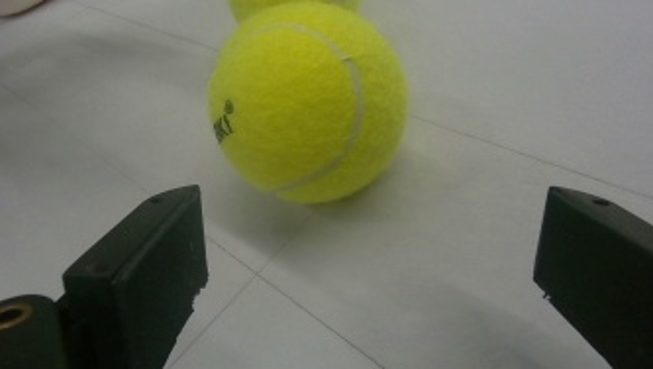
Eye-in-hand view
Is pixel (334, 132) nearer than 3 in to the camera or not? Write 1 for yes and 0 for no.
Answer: 0
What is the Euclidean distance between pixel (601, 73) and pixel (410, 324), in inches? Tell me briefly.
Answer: About 5.4 in, straight-line.
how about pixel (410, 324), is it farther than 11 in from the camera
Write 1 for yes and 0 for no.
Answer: 0
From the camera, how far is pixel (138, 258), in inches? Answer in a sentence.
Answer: I'd estimate 2.6 in.
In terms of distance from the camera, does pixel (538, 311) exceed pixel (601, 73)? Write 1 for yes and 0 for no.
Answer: 0
